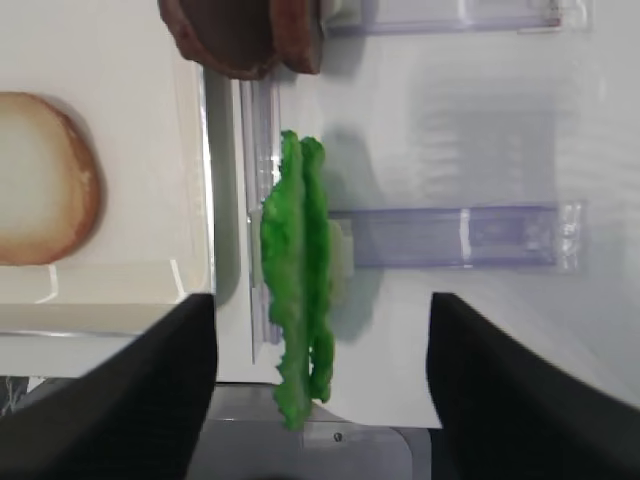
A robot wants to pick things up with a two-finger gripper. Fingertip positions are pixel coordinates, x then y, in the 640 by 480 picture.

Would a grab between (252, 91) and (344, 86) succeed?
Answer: No

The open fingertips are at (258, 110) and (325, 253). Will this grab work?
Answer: No

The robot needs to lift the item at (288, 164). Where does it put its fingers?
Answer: [[246, 282], [362, 277]]

